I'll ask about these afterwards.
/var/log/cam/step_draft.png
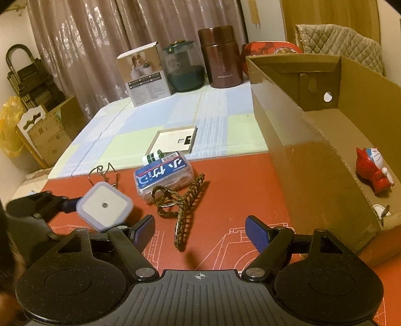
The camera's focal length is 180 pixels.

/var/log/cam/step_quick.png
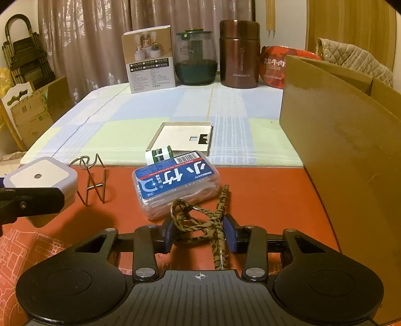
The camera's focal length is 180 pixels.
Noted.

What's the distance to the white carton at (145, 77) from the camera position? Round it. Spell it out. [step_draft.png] fifty-one centimetres
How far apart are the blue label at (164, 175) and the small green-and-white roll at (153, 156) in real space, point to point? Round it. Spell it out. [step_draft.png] six centimetres
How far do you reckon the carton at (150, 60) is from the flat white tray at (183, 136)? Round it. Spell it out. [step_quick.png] thirty centimetres
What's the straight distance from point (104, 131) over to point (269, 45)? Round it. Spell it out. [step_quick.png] ninety-five centimetres
